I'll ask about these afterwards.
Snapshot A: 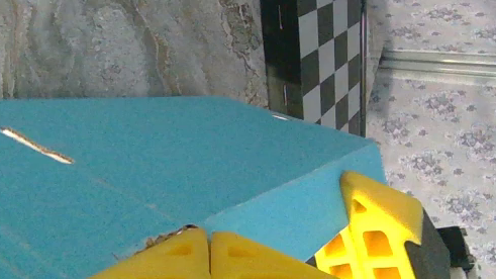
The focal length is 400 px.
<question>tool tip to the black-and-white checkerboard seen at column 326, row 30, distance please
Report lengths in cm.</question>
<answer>About 37.1 cm</answer>
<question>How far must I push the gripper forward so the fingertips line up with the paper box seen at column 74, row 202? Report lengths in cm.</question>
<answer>About 1.5 cm</answer>
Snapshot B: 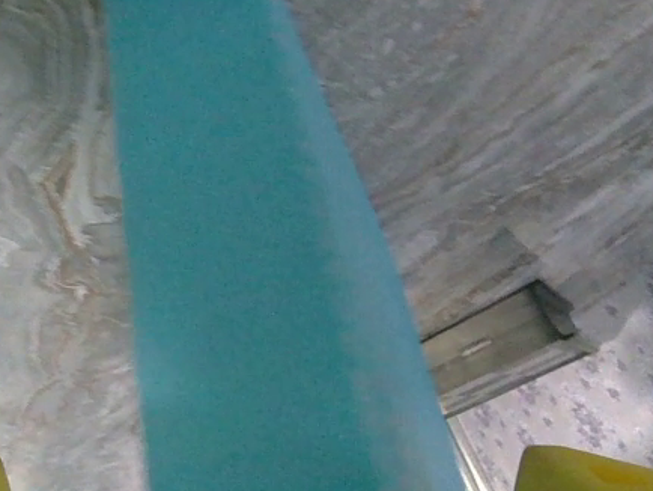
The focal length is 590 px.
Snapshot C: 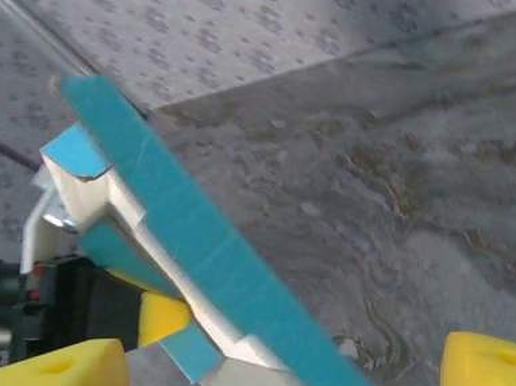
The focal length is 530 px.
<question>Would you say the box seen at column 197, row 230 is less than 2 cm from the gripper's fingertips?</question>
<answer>No</answer>
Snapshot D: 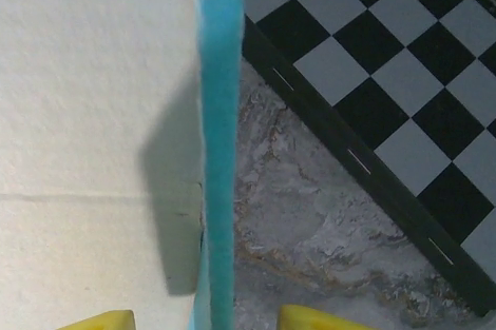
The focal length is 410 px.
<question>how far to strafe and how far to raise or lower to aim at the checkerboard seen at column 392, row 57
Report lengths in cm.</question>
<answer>Right 13.5 cm and up 2.1 cm</answer>
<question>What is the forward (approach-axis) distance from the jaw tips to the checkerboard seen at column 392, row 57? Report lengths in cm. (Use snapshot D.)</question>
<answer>About 23.0 cm</answer>
